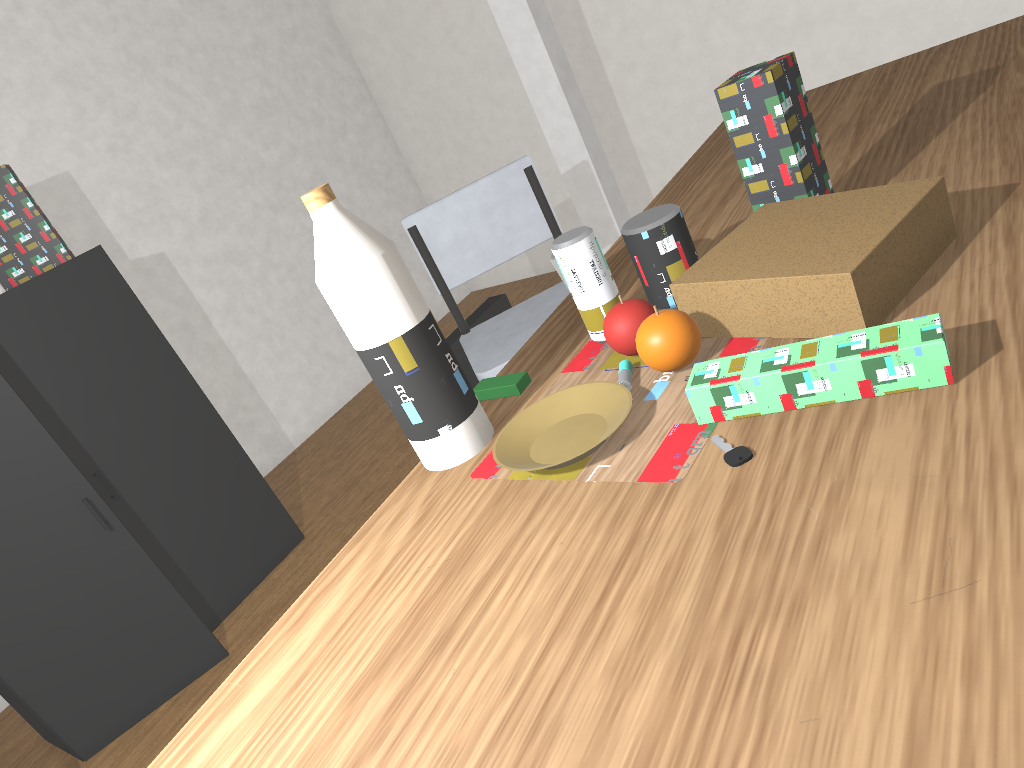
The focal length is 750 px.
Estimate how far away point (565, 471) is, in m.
0.69
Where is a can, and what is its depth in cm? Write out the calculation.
Position in the image: (659, 251)
Endpoints: (636, 269), (694, 246)
Size in the image = sqrt((694 - 636)^2 + (269 - 246)^2) = 62 px
Actual size ≈ 7.1 cm
Distance from the camera = focal length * actual size / size in the image = 750 * 7.1 / 62 = 85.9 cm
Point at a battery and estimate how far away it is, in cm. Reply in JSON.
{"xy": [625, 374], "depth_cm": 77.4}
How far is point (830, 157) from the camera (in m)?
1.14
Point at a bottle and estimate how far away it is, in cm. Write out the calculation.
Position in the image: (395, 335)
Endpoints: (315, 189), (463, 462)
Size in the image = sqrt((463 - 315)^2 + (462 - 189)^2) = 311 px
Actual size ≈ 31.2 cm
Distance from the camera = focal length * actual size / size in the image = 750 * 31.2 / 311 = 75.2 cm
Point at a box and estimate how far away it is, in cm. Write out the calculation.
Position in the image: (823, 371)
Endpoints: (811, 340), (823, 404)
Size in the image = sqrt((823 - 811)^2 + (404 - 340)^2) = 65 px
Actual size ≈ 5.3 cm
Distance from the camera = focal length * actual size / size in the image = 750 * 5.3 / 65 = 61.2 cm
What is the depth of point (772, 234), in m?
0.79
